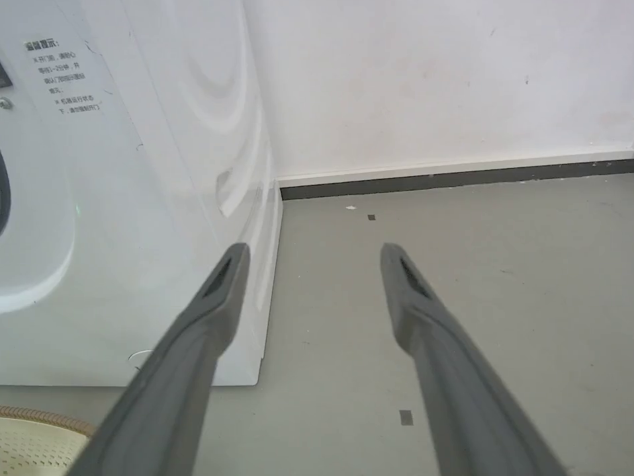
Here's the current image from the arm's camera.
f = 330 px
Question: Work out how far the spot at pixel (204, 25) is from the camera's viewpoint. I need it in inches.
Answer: 14.9 in

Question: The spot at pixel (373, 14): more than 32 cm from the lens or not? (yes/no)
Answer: yes

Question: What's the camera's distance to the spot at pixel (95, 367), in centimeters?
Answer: 46.7 cm

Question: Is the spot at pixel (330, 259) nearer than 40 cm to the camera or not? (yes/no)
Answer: no

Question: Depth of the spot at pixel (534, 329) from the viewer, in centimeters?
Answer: 55.3 cm

